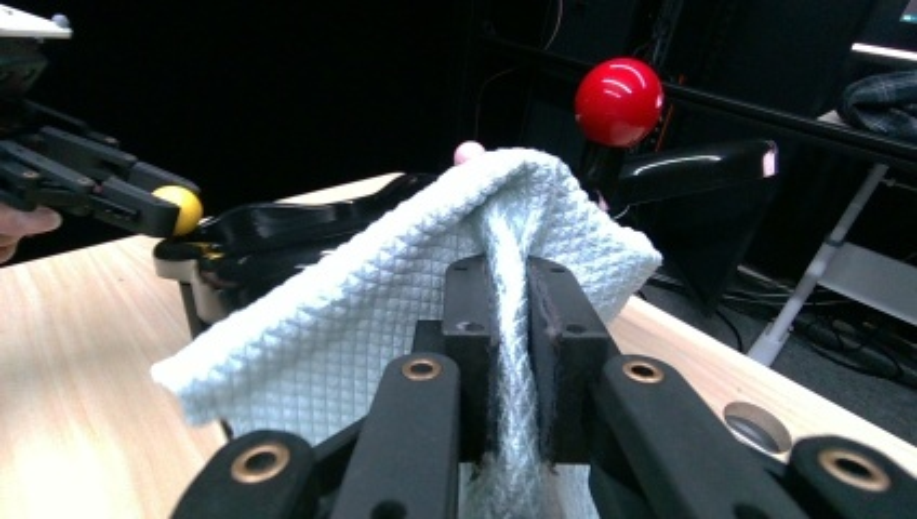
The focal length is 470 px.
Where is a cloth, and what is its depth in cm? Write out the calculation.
Pixel: (876, 109)
Endpoints: (876, 76), (876, 132)
Size in pixels = 132 − 76 = 56 px
Real size ≈ 10.2 cm
Distance = focal length × real size ÷ size in pixels = 470 × 10.2 ÷ 56 = 85.6 cm
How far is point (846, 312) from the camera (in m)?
1.642
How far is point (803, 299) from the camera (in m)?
1.429
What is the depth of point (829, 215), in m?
1.689
